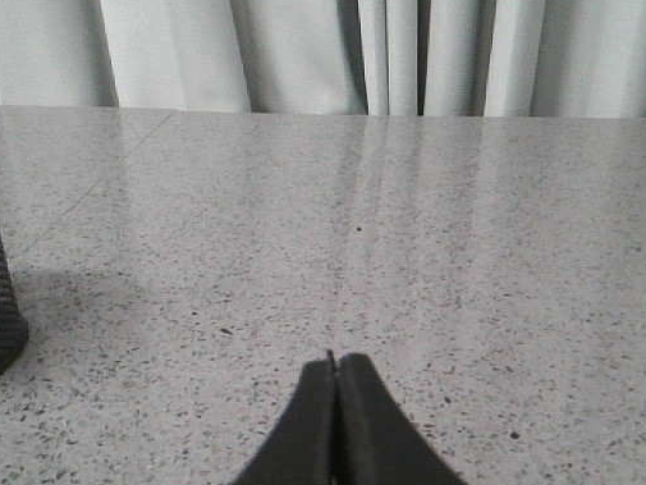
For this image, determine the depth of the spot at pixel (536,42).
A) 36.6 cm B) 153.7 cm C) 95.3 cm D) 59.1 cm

D) 59.1 cm

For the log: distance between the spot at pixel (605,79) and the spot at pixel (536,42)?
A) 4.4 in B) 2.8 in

B) 2.8 in

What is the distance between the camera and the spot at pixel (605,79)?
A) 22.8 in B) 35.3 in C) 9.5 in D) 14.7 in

A) 22.8 in

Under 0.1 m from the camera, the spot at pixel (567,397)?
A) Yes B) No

B) No

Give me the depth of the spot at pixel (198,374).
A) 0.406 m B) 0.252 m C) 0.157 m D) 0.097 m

B) 0.252 m

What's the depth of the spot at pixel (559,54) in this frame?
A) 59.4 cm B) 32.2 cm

A) 59.4 cm

